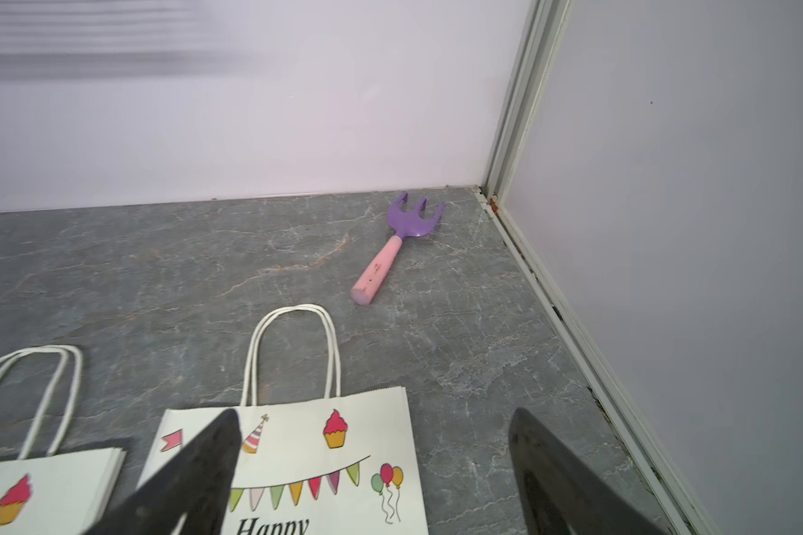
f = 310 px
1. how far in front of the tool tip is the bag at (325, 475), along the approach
Moving straight along its axis, the tool tip reaches the level of the bag at (325, 475) after 3.0 in.
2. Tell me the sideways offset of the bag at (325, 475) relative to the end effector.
Centering the tool tip on the bag at (325, 475) calls for a sideways translation of 1.4 in to the left.
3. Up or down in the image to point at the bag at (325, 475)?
For the fingers to point right at the bag at (325, 475), the wrist-cam view says move down.
